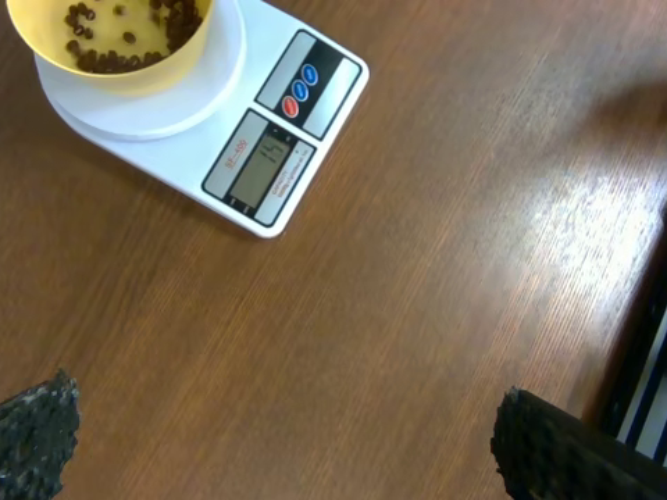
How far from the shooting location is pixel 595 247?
353mm

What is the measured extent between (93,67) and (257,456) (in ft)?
0.90

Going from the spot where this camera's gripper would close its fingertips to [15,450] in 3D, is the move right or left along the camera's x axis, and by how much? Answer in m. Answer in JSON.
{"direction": "left", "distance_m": 0.044}

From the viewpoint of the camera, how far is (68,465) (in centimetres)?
27.5

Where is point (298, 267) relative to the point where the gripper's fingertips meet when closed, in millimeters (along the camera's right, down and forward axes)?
(-16, -22, 224)

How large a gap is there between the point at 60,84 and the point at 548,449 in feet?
1.08

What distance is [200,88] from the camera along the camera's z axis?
0.29 metres

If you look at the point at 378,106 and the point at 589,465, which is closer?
the point at 589,465

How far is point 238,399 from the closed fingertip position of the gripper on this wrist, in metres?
0.22

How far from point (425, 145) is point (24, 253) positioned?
30.1 centimetres

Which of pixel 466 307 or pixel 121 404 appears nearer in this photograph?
pixel 121 404

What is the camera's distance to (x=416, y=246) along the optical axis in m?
0.33

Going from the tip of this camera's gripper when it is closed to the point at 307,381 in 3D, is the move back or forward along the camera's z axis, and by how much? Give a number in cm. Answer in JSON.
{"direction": "forward", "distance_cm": 21.2}

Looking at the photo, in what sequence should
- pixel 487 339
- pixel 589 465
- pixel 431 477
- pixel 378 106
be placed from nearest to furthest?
pixel 589 465 → pixel 431 477 → pixel 487 339 → pixel 378 106

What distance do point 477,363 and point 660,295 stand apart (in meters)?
0.14

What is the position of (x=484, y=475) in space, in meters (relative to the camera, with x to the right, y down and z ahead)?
(0.101, 0.152, 0.312)

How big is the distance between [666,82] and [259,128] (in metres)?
0.33

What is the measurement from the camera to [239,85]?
1.024 feet

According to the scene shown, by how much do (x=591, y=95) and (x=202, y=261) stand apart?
33.1cm

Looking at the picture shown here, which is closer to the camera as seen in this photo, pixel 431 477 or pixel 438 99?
pixel 431 477

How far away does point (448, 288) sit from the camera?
33.1 centimetres

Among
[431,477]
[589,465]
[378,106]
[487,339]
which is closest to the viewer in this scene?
[589,465]

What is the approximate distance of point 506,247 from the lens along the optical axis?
0.34m

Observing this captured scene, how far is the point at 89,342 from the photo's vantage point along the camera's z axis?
0.29m

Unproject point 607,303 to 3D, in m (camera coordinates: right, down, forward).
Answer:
(0.199, 0.039, 0.346)

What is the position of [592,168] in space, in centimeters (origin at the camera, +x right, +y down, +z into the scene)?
(19.9, -6.3, 36.4)

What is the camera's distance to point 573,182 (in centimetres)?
36.0
